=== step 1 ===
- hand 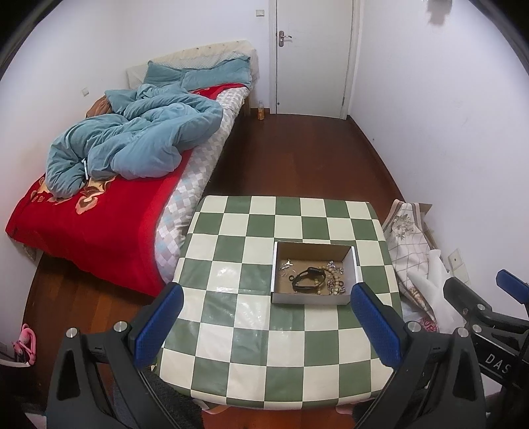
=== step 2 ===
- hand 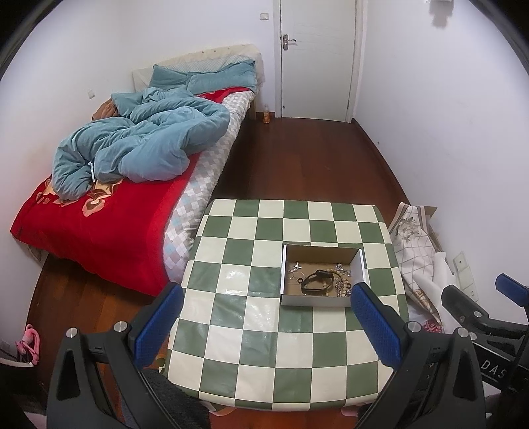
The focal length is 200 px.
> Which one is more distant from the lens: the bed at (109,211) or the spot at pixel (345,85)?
The spot at pixel (345,85)
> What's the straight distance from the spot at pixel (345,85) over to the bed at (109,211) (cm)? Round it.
244 cm
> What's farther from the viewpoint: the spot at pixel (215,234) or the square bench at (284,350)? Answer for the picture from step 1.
The spot at pixel (215,234)
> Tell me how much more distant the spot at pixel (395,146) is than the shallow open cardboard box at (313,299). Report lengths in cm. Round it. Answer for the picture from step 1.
83 cm
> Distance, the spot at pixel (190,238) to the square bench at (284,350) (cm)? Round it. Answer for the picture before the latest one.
38 cm
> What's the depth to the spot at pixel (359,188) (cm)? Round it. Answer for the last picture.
137 cm
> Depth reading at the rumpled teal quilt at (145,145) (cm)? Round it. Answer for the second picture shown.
59 cm
